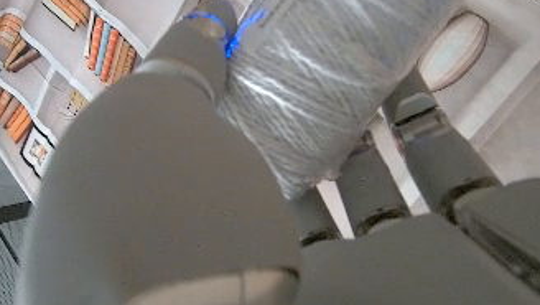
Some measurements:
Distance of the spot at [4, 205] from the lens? about 151.2 centimetres
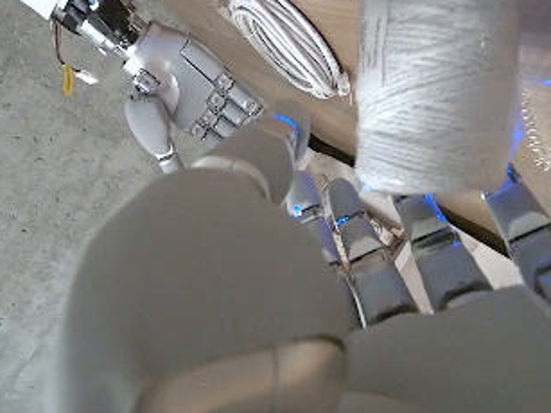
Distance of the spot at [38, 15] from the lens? about 78.3 centimetres
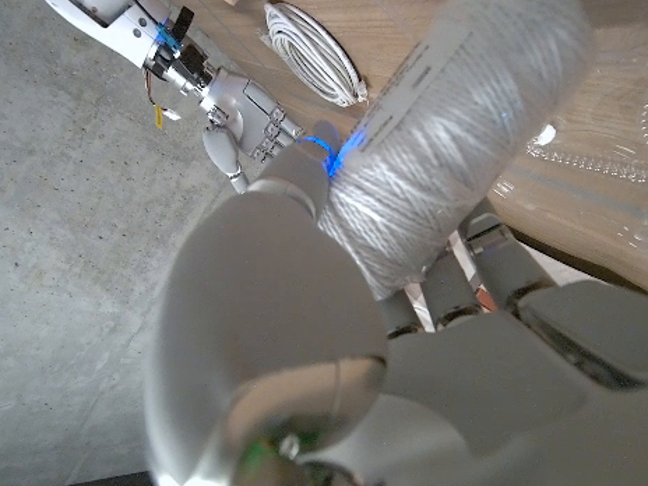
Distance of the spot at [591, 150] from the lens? about 25.6 centimetres
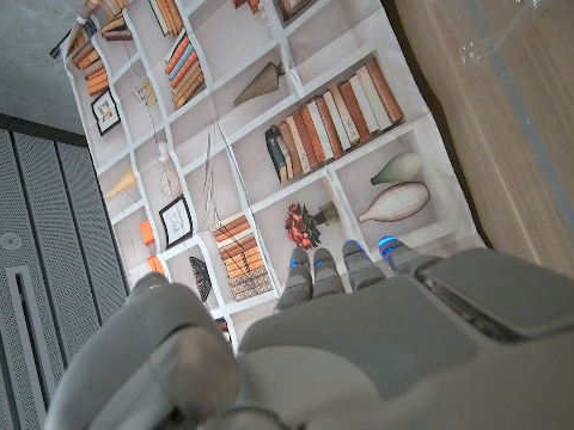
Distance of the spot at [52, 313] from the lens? about 106.5 centimetres
